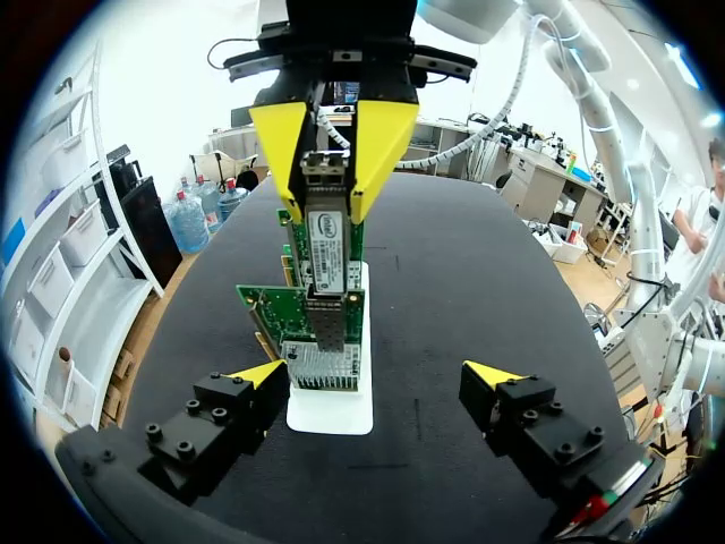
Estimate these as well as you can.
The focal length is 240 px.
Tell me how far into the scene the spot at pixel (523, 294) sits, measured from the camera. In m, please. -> Approx. 0.33 m
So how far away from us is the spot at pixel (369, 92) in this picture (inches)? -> Approx. 3 in
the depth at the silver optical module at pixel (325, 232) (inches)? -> Approx. 3 in
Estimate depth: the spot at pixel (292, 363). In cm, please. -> Approx. 15 cm
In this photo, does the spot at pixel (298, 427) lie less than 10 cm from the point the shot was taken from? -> No
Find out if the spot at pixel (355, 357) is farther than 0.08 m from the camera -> Yes
